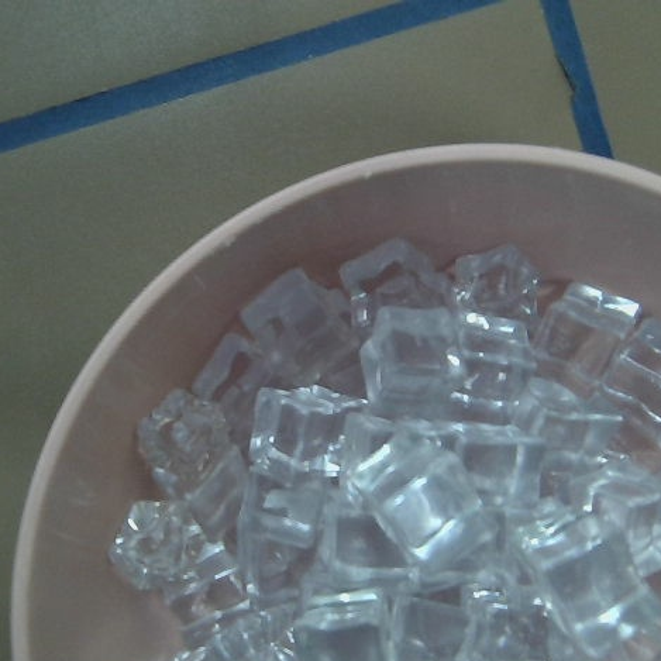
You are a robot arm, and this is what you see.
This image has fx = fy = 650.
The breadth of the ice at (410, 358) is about 27 mm.
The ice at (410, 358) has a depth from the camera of 175 mm.
